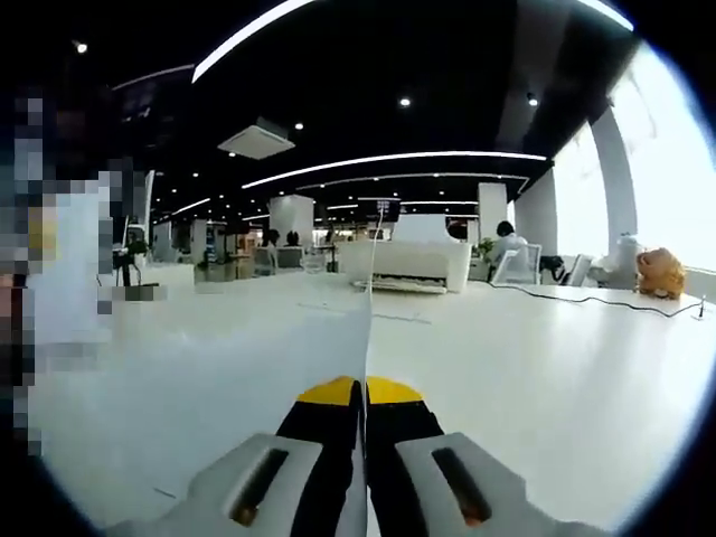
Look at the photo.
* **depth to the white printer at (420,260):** 708 millimetres.
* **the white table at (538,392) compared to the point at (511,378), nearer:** The white table at (538,392).
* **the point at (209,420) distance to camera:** 127 millimetres.
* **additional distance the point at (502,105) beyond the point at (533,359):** 1844 millimetres.
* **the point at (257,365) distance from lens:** 231 millimetres.
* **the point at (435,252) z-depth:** 674 millimetres.
